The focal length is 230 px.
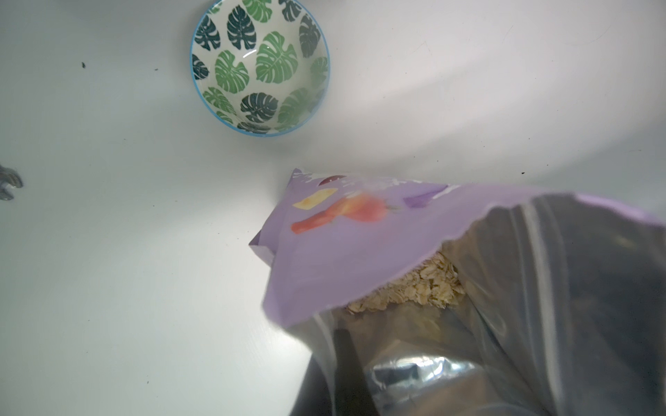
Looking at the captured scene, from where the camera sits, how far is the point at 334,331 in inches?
3.86

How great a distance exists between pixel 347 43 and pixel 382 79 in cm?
5.5

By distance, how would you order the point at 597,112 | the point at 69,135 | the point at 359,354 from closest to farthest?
the point at 359,354
the point at 69,135
the point at 597,112

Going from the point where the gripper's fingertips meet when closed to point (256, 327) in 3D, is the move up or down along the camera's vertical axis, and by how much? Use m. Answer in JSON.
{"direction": "down", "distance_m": 0.080}

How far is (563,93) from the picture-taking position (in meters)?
0.299

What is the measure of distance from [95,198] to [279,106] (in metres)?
0.217

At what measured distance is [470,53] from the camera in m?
0.284

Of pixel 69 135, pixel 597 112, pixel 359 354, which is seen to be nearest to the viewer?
pixel 359 354

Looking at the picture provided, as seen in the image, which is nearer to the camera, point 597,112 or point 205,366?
point 205,366

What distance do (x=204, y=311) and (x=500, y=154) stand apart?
0.396m

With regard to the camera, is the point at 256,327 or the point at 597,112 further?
the point at 597,112

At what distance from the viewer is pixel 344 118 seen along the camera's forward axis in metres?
0.271

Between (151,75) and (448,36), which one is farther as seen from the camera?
(448,36)

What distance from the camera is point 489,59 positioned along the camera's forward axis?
28.7 centimetres

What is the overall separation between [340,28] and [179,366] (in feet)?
1.327

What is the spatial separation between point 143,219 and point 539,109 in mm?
489

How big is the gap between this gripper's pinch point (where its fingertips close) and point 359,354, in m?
0.086

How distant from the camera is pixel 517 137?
294mm

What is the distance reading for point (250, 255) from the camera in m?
0.266

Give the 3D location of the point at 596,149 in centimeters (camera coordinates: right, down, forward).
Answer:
(34.8, -7.1, 30.6)

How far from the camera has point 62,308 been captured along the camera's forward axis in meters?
0.248

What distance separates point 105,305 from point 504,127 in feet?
1.648

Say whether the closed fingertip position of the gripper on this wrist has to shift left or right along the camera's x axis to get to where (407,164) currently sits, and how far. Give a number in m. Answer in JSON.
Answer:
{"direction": "right", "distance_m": 0.089}

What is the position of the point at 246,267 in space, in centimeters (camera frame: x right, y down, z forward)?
(-9.9, 6.5, 26.6)

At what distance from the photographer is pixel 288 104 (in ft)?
0.836

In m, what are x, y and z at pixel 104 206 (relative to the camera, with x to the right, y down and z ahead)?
(-0.244, 0.000, 0.249)

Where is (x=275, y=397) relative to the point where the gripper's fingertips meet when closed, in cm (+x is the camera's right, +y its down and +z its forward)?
(-6.7, 16.0, 17.9)
